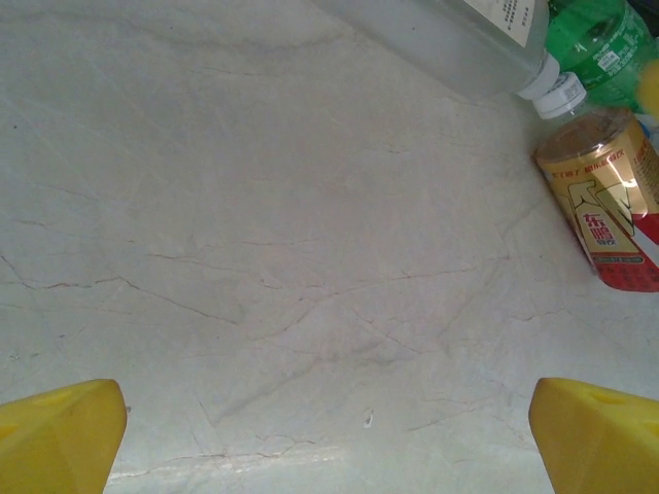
Quick one: gripper-relative move to the green bottle located at (600, 41), all three components in inches?

Right: 7.4 in, up: 3.1 in, forward: 9.4 in.

